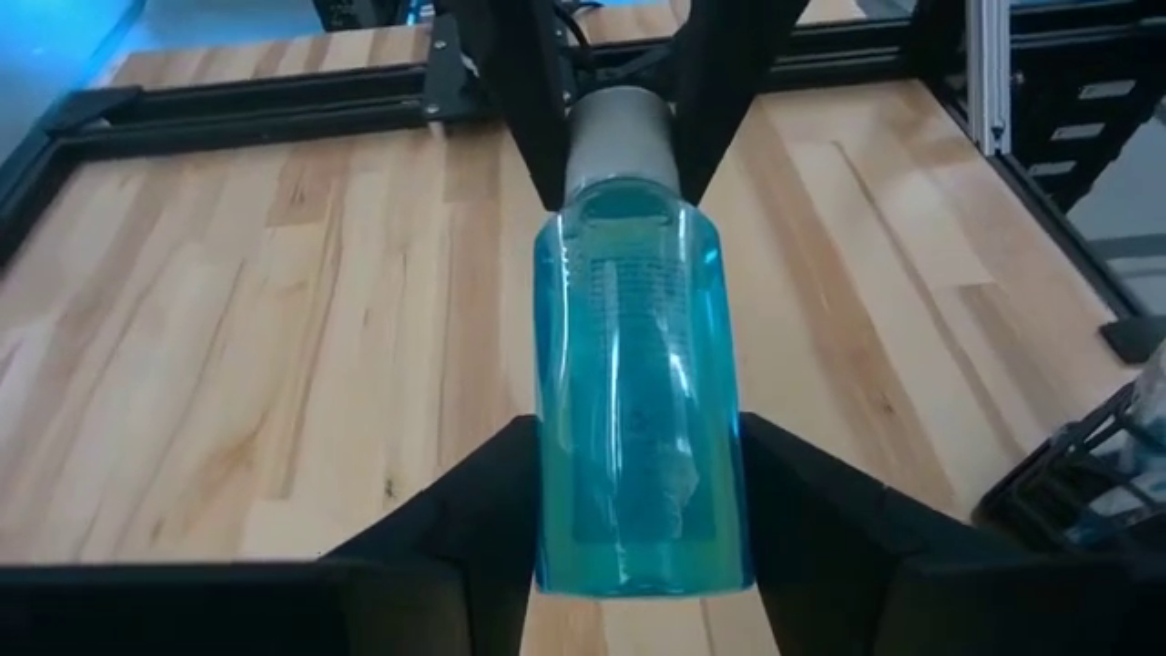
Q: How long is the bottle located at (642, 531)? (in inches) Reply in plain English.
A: Probably 3.5 in.
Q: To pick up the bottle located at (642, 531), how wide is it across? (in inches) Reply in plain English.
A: Around 1.3 in, I'd say.
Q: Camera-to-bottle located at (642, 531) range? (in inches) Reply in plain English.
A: About 3.4 in from the camera.
